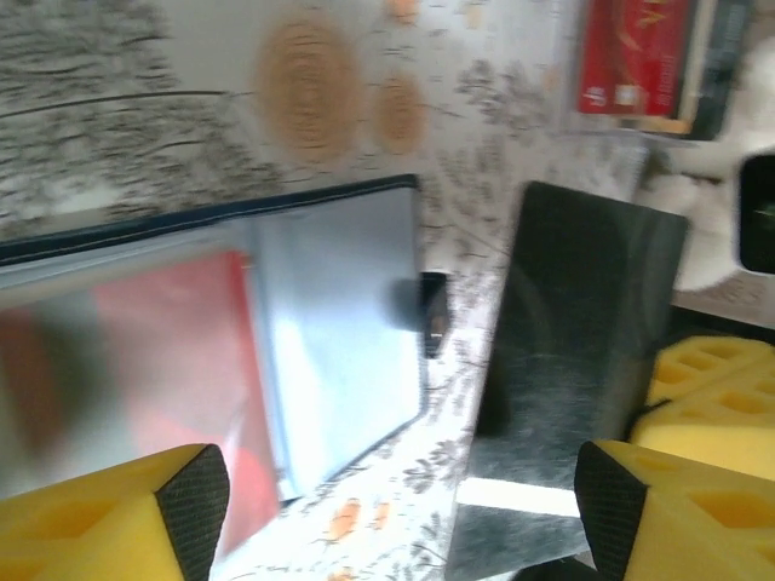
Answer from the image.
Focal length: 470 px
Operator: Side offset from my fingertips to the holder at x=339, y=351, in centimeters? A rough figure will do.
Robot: Looks like 2 centimeters to the left.
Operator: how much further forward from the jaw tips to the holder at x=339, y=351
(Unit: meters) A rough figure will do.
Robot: Approximately 0.06 meters.
